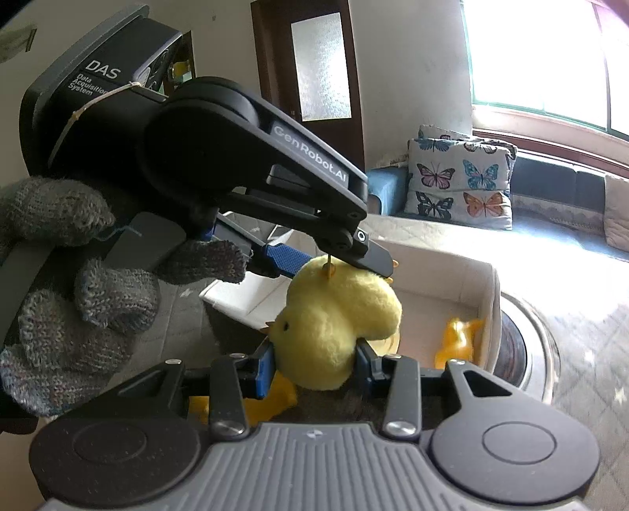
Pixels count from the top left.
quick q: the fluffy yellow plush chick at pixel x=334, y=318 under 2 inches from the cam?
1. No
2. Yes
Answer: 1
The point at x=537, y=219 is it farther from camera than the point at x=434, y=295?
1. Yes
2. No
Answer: 1
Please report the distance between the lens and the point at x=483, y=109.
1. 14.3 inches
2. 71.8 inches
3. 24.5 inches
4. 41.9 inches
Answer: 2
